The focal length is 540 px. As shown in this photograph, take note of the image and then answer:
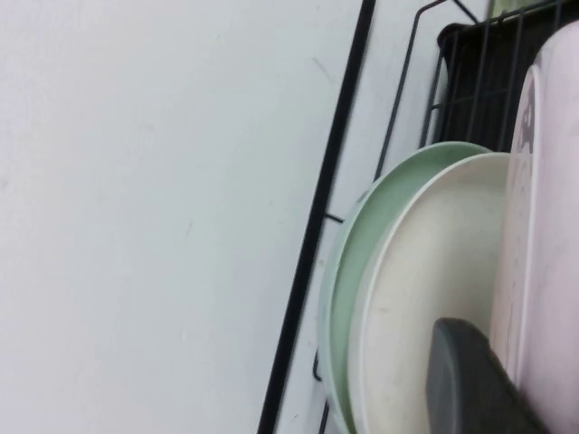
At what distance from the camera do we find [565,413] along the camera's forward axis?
0.317 ft

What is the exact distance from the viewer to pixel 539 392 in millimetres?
105

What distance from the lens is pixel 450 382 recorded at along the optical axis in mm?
90

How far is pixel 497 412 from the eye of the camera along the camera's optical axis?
7.8 centimetres

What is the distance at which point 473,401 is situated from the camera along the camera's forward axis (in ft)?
0.263

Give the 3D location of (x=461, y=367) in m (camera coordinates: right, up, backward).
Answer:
(0.029, -0.023, -0.090)

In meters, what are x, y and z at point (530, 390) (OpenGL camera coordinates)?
(0.048, -0.032, -0.108)

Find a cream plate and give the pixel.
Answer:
(425,270)

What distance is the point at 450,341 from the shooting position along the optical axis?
0.329 feet

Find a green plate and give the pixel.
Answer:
(348, 270)

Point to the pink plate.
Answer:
[543,226]

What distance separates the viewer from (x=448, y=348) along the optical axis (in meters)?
0.099

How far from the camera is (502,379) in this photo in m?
0.087
